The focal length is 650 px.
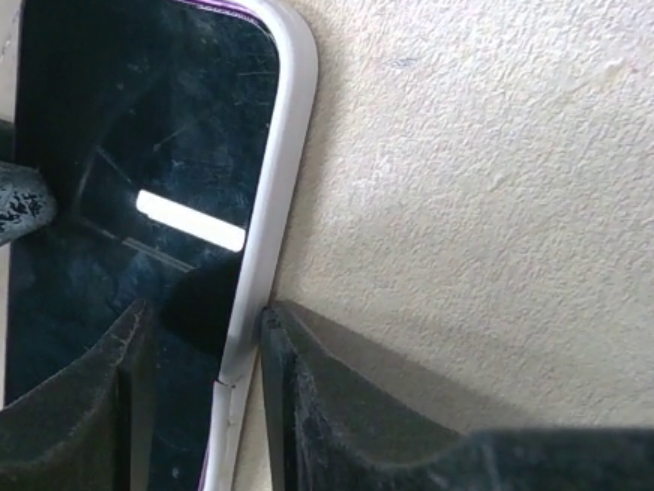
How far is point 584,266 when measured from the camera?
117mm

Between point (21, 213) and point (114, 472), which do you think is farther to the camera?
point (21, 213)

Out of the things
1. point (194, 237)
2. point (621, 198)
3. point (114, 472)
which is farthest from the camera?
point (194, 237)

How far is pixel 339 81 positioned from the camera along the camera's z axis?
0.426ft

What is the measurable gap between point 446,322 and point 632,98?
5.0 cm

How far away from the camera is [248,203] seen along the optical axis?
13.1 cm

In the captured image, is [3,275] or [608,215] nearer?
[608,215]

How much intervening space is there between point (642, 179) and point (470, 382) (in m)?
0.048

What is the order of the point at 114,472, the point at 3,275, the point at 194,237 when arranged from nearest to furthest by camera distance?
the point at 114,472 < the point at 194,237 < the point at 3,275

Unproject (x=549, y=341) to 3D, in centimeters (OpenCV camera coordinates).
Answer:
(3.9, 1.7, 12.3)

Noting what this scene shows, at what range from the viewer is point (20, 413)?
78mm

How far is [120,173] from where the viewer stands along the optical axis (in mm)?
144

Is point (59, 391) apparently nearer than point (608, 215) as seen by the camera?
Yes

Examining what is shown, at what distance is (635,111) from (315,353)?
0.062m

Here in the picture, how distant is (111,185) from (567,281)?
9.6cm

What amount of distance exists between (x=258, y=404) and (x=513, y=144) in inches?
3.39

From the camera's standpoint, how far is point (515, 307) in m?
0.125

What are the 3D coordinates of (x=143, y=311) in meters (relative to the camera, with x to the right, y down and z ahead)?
(-0.038, 0.014, 0.130)

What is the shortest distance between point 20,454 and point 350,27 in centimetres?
9.6

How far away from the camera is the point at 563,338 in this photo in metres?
0.122

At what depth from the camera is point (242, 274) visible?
0.137m

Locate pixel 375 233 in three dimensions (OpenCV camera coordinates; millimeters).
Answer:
(9, -2, 134)

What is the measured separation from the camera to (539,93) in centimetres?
11.4
